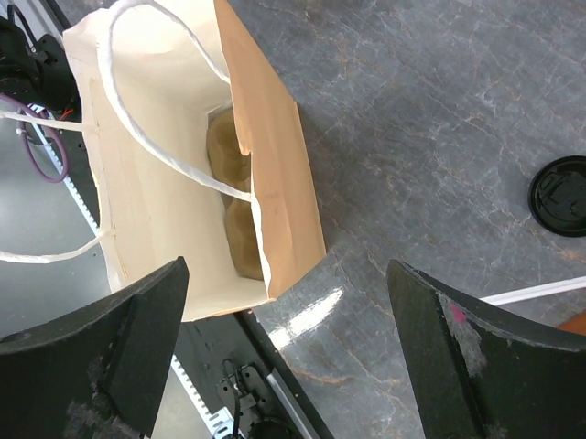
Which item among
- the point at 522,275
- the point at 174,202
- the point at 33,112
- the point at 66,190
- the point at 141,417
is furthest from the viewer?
the point at 66,190

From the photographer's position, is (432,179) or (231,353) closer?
(432,179)

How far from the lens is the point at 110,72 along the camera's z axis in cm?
14.1

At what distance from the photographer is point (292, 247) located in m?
0.278

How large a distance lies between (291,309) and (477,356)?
16.55 inches

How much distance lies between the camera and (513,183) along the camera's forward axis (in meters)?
0.424

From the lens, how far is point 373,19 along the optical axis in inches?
18.16

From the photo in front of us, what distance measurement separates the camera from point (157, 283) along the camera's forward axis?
0.386ft

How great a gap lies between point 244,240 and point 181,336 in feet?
0.642

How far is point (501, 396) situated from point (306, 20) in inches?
20.18

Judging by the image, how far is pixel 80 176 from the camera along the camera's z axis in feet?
1.849

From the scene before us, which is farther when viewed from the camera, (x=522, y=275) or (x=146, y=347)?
(x=522, y=275)

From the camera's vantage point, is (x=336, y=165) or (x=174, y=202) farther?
(x=336, y=165)

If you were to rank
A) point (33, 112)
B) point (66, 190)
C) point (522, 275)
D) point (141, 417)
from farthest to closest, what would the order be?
point (66, 190)
point (33, 112)
point (522, 275)
point (141, 417)

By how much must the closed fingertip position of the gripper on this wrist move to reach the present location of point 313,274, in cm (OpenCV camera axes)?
(3.2, 5.2, 33.2)

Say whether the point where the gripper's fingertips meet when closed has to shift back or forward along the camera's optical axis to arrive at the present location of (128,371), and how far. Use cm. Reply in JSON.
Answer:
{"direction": "back", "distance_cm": 5.3}

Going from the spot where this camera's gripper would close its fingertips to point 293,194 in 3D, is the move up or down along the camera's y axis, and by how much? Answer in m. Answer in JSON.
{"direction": "up", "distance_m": 0.044}

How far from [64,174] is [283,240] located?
0.414m

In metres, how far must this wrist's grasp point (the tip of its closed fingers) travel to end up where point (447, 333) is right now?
0.070

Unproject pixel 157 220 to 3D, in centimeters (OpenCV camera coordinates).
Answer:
(-11.4, 0.0, 30.4)

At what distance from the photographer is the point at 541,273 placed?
41.8 centimetres

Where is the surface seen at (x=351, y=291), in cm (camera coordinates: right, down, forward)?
(7.8, 9.3, 47.0)

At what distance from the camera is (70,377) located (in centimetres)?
7.1

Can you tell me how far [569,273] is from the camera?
1.349 ft

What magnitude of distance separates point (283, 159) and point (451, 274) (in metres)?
0.271

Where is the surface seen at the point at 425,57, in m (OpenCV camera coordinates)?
(0.168, -0.205, 0.447)

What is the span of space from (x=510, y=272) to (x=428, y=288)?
15.30 inches
